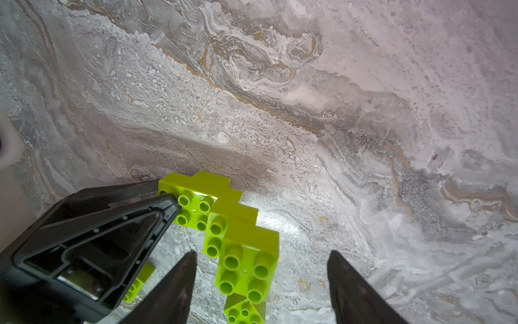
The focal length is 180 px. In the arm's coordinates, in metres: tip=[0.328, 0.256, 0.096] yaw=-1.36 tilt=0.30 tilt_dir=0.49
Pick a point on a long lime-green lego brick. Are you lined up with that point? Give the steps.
Long lime-green lego brick: pixel (241, 312)
Spot straight below the gripper: (260, 260)
Gap right in the picture ≈ -0.023 m
Gap up in the picture ≈ -0.102 m
Picture right, in the arm's axes = (cos(yaw), sin(yaw)) = (cos(-1.36), sin(-1.36)) = (0.209, -0.978)
Picture up, in the arm's axes = (-sin(yaw), cos(yaw)) = (0.978, 0.209)
Move = gap right × picture right + gap up × picture up = -0.023 × (0.209, -0.978) + (-0.102) × (0.978, 0.209) = (-0.105, 0.001) m
Goal = tip + move = (0.328, 0.256) + (-0.105, 0.001) = (0.223, 0.257) m
Distance to move = √((-0.105)² + 0.001²) = 0.105 m
Lined up (within 0.02 m)? 0.105 ≥ 0.02, so no
